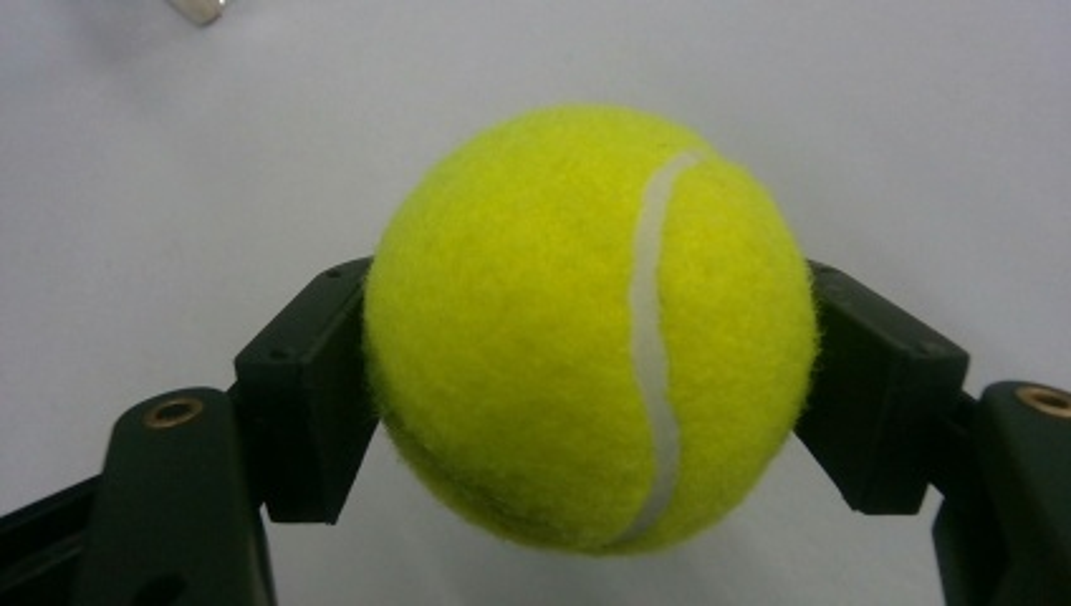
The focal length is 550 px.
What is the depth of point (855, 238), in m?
0.181
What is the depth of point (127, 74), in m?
0.223
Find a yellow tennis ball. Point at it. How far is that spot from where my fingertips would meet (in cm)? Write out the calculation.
Where the fingertips would meet: pixel (578, 334), depth ≈ 11.2 cm
Yellow tennis ball: pixel (589, 309), depth ≈ 6.2 cm
Ahead = object depth - fingertip depth = 6.2 - 11.2 = -5.0 cm
Right of the fingertips ≈ -0.3 cm
Down from the fingertips ≈ -0.6 cm
Straight-line distance = sqrt(ahead^2 + right^2 + down^2) = sqrt((-5.0)^2 + (-0.3)^2 + (-0.6)^2) = 5.0 cm
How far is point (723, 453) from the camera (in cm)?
6.6
